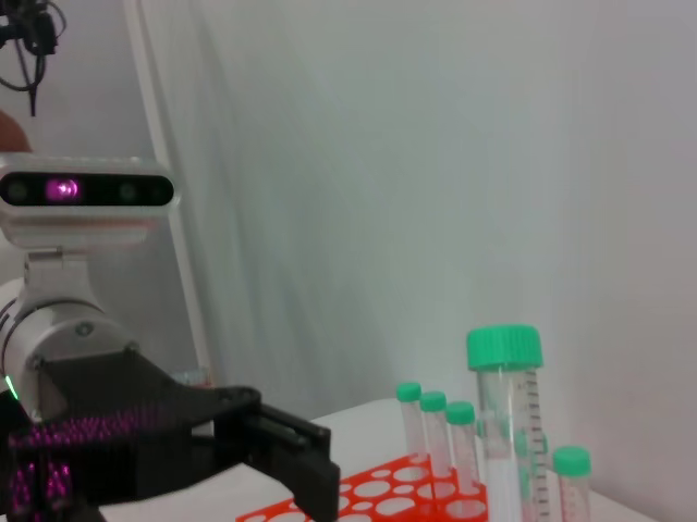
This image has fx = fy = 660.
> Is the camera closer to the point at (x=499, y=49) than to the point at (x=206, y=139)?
Yes
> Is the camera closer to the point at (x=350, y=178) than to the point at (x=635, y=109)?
No
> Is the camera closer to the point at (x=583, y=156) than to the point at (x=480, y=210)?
Yes
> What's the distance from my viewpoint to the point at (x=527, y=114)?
~23.0in
